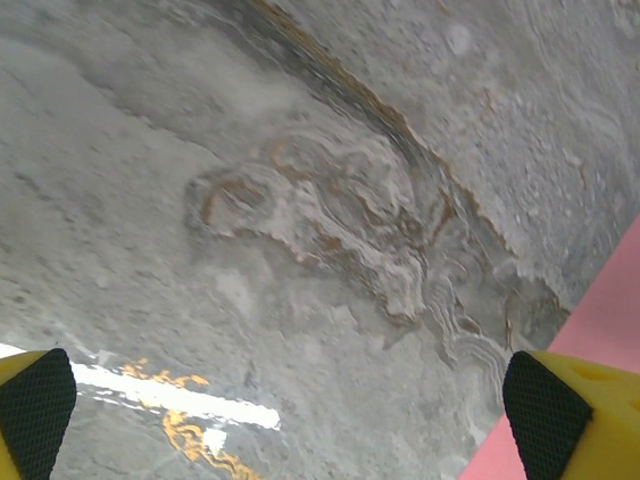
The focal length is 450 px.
Looking at the image, does the salmon-pink paper sheet near [600, 332] sit to the right of the end effector? (yes/no)
Yes

Estimate how much forward motion is left before the fingertips draw level with the salmon-pink paper sheet near [600, 332]. In cm, please.
11.1 cm

